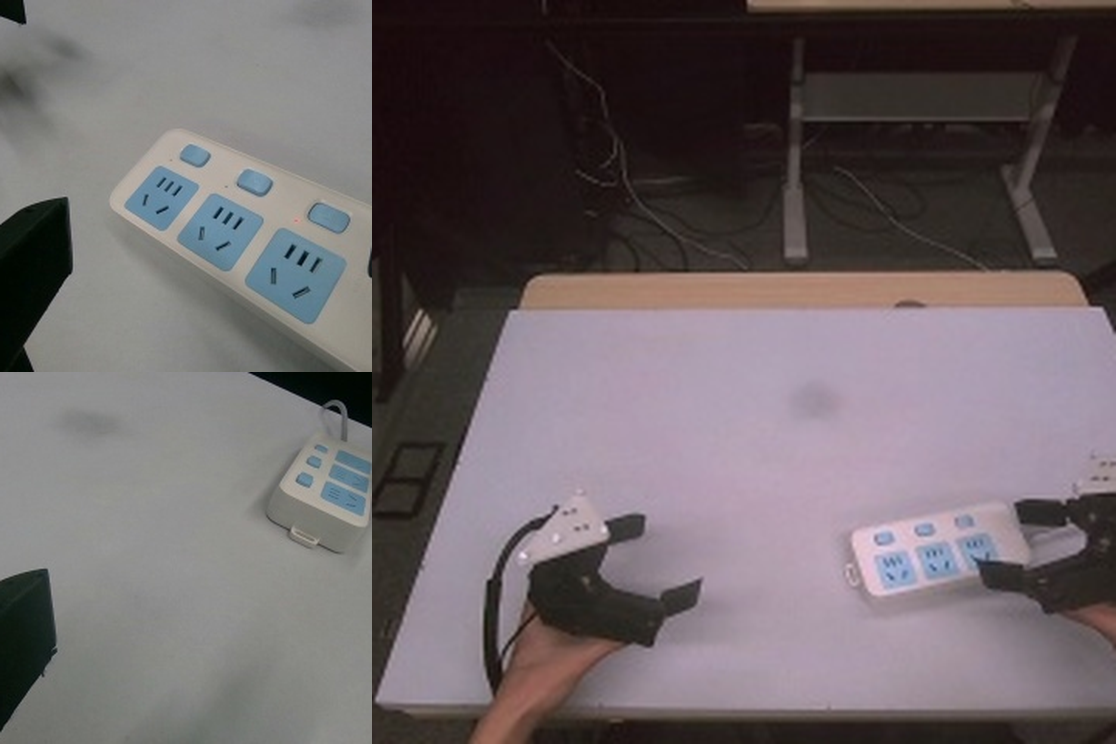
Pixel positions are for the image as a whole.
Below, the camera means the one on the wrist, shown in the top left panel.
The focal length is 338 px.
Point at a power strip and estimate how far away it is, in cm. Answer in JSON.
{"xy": [245, 233], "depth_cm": 16.7}
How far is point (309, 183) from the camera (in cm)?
17.3
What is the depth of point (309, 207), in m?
0.166
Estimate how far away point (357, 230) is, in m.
0.153
